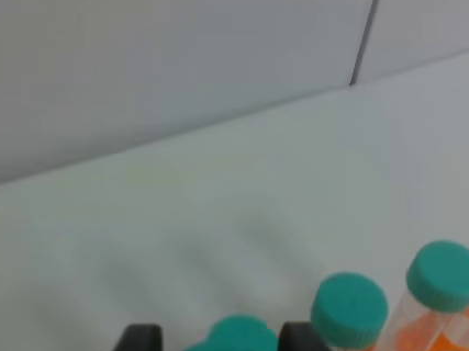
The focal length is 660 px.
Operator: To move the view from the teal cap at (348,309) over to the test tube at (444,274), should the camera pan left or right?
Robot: right
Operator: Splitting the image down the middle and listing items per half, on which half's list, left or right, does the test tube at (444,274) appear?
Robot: right
